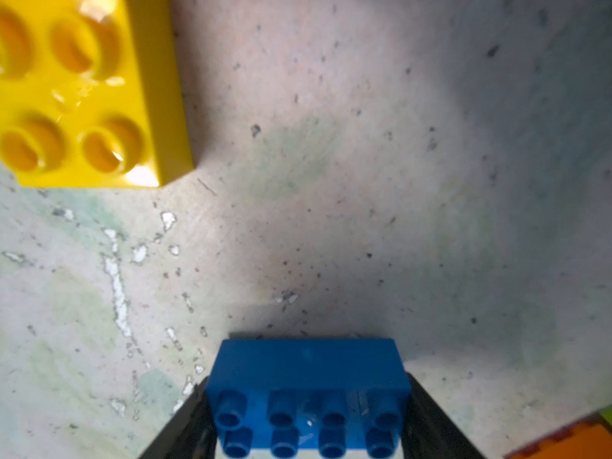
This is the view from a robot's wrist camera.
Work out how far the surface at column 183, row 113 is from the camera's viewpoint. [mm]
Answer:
66mm.
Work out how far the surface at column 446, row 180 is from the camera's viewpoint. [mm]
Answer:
77mm.
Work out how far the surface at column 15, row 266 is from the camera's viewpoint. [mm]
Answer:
84mm.
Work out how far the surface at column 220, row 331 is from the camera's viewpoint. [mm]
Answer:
96mm.
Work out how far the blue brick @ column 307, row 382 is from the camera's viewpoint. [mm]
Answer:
78mm.
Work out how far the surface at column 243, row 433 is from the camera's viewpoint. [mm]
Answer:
81mm.
